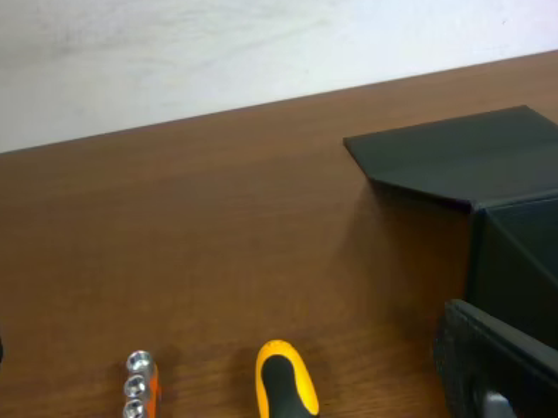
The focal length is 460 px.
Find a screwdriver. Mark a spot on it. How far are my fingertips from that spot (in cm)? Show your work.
Where the fingertips would meet: pixel (215, 327), depth ≈ 9.5 cm
Screwdriver: pixel (285, 391), depth ≈ 23.1 cm
Forward = object depth - fingertip depth = 23.1 - 9.5 = 13.6 cm
Right of the fingertips ≈ 3.4 cm
Down from the fingertips ≈ 8.1 cm
Straight-line distance = √(forward² + right² + down²) = √(13.6² + 3.4² + 8.1²) = 16.2 cm
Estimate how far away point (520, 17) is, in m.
0.604
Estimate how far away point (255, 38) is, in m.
0.590
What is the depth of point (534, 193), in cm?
25.8
